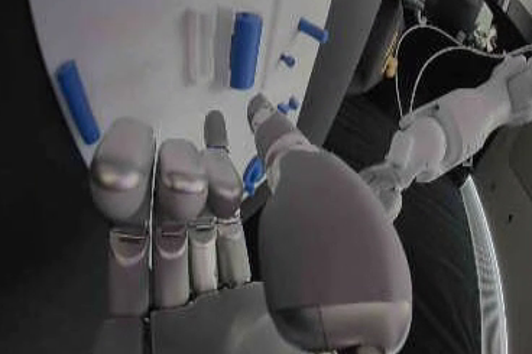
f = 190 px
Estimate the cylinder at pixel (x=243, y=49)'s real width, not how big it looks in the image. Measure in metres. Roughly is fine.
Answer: 0.03
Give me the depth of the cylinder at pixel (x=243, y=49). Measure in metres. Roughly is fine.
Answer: 0.17
